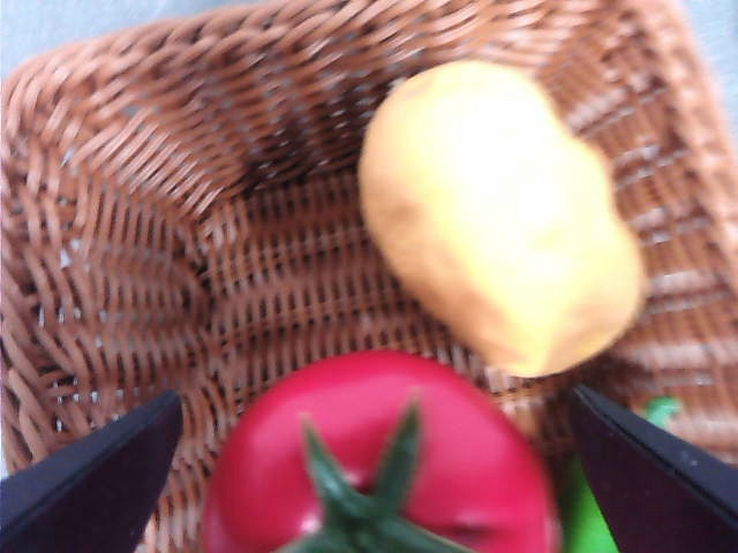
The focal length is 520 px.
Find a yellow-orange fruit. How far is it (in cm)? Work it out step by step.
Position in the image: (497, 207)
Endpoints: (390, 95), (611, 342)
Span in the image = √((611 - 390)² + (342 - 95)²) = 331 px
Real span ≈ 9.3 cm
Distance from the camera = focal length · real span / span in the image = 520 · 9.3 / 331 = 14.6 cm
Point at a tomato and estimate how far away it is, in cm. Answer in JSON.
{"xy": [376, 461], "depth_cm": 11.4}
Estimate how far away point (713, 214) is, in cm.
14.1
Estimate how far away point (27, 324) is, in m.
0.136
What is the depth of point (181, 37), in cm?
14.9
